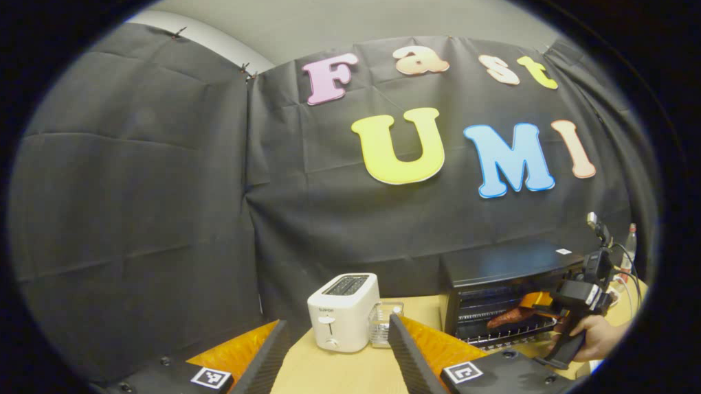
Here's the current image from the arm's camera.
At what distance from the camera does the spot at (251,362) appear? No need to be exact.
Roughly 7 centimeters.

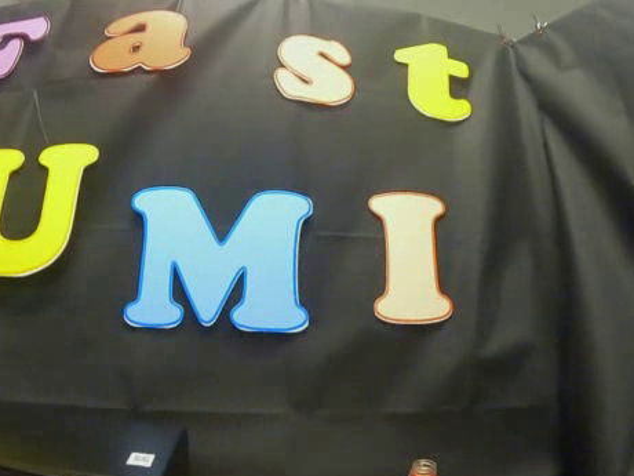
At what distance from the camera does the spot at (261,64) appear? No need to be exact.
Roughly 95 centimeters.

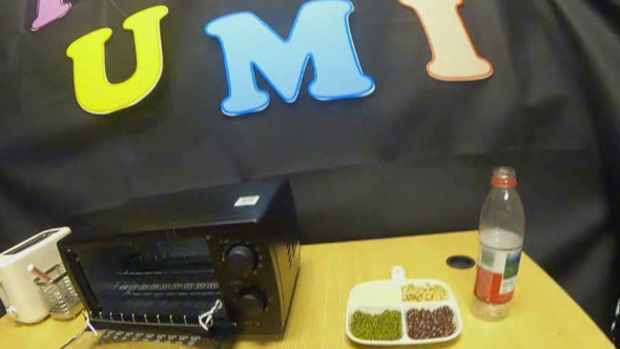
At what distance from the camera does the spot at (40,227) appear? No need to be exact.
Roughly 79 centimeters.

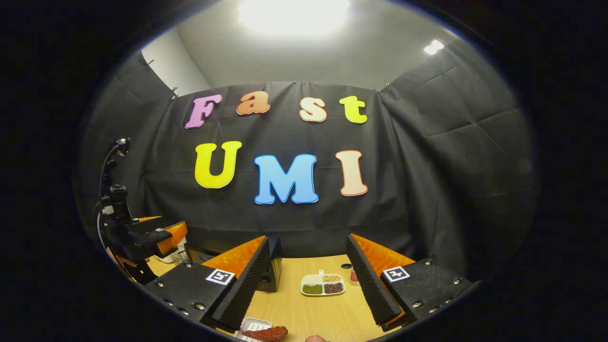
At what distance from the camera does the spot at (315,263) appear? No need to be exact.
Roughly 61 centimeters.

